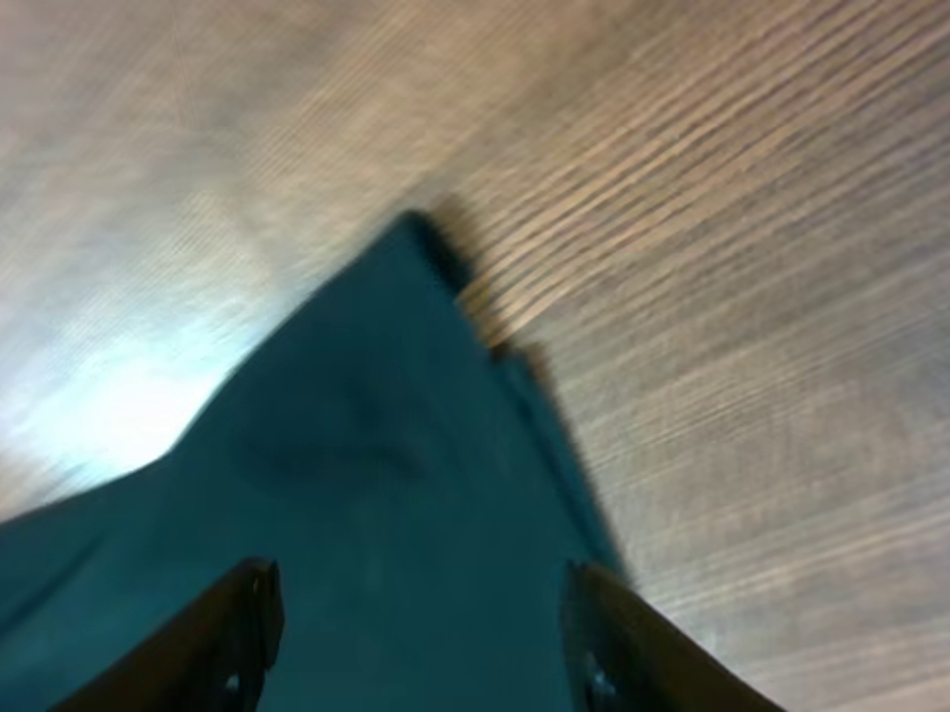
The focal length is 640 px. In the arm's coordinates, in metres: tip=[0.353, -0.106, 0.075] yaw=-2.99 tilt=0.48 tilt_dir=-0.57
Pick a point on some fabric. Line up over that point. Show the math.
Fabric: pixel (371, 463)
Going straight down, the gripper lands at: (537, 448)
Error right in the picture ≈ -0.051 m
Error up in the picture ≈ -0.010 m
Picture right, in the arm's axes = (cos(yaw), sin(yaw)) = (cos(-2.99), sin(-2.99)) = (-0.989, -0.151)
Picture up, in the arm's axes = (-sin(yaw), cos(yaw)) = (0.151, -0.989)
Move = error right · picture right + error up · picture up = -0.051 · (-0.989, -0.151) + (-0.010) · (0.151, -0.989) = (0.049, 0.018) m
Goal = tip + move = (0.353, -0.106) + (0.049, 0.018) = (0.402, -0.088) m
Length of the move = √(0.049² + 0.018²) = 0.052 m
Lined up to begin with (within 0.02 m)? 0.052 ≥ 0.02, so no
